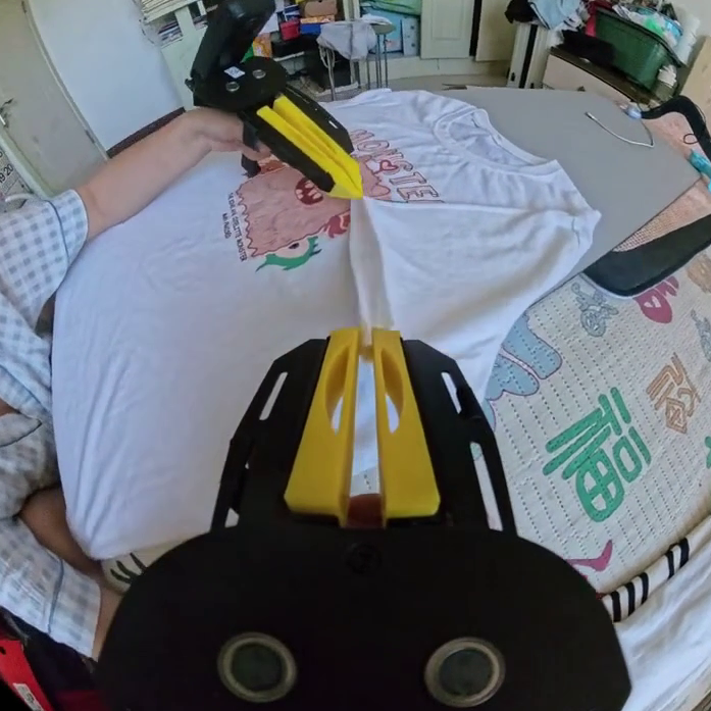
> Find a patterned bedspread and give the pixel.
<612, 434>
